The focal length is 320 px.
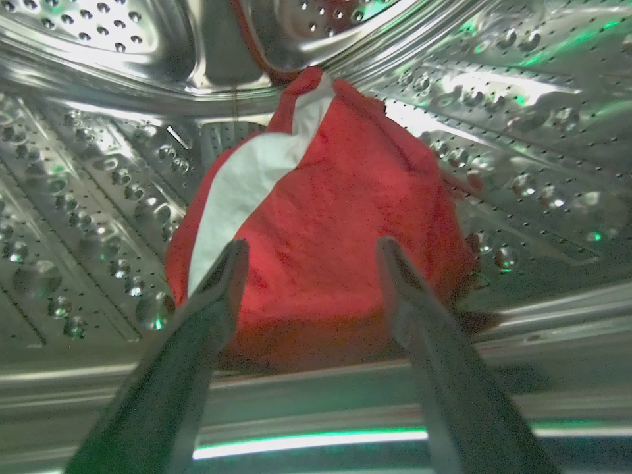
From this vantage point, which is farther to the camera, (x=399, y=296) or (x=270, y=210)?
(x=270, y=210)

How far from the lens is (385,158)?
0.729 feet

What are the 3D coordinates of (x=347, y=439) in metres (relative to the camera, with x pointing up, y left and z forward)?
(-0.080, -0.012, 0.129)

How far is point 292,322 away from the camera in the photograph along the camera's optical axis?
195 millimetres

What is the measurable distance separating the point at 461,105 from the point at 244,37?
0.633 feet

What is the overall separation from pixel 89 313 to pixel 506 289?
0.28 meters

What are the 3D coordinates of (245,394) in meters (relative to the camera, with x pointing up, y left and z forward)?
(-0.072, 0.032, 0.149)

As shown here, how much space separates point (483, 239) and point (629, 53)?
5.19 inches

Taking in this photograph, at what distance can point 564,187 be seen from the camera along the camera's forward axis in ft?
0.63

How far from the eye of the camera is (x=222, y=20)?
0.889ft

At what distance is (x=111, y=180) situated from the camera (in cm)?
26.5

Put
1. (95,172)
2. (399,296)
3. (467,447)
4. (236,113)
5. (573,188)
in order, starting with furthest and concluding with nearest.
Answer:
1. (236,113)
2. (95,172)
3. (573,188)
4. (399,296)
5. (467,447)

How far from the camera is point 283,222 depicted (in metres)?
0.22

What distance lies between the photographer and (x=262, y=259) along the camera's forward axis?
0.21 meters

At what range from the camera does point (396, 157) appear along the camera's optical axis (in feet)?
0.72

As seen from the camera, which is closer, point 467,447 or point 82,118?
point 467,447

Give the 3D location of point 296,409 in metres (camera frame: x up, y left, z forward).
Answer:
(-0.074, 0.008, 0.141)

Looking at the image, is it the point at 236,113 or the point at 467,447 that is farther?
the point at 236,113

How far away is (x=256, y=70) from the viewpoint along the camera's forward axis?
31.5 cm

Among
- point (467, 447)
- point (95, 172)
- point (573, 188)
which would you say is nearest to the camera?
point (467, 447)

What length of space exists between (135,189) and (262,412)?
216mm

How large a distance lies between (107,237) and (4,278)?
2.59 inches

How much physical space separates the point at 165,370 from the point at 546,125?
0.812 feet
